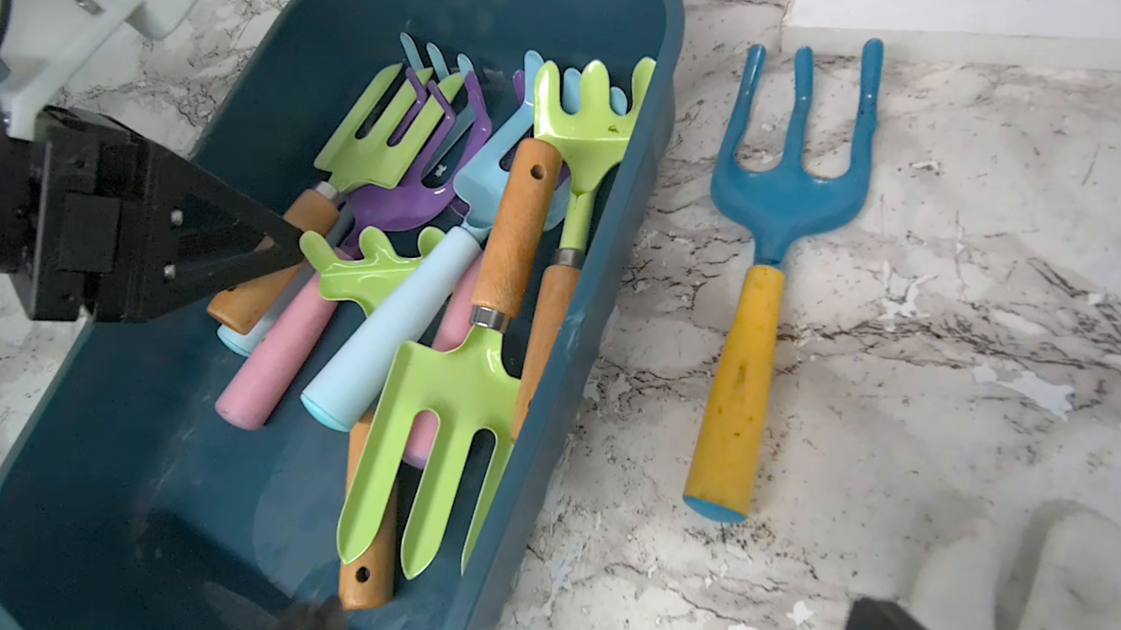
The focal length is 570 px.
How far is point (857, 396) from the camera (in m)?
0.234
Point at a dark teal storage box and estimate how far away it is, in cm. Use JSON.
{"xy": [156, 523], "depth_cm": 30.1}
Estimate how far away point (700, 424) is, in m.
0.249
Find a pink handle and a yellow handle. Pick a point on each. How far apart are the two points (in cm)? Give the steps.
Pink handle: at (268, 372), depth ≈ 29.0 cm
Yellow handle: at (723, 471), depth ≈ 21.4 cm
Offset across the image ≈ 21.6 cm
Depth offset = 29.0 - 21.4 = 7.6 cm
Straight-line distance = √(offset across the image² + depth offset²) = √(21.6² + 7.6²) = 22.9 cm
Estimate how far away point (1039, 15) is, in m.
0.255
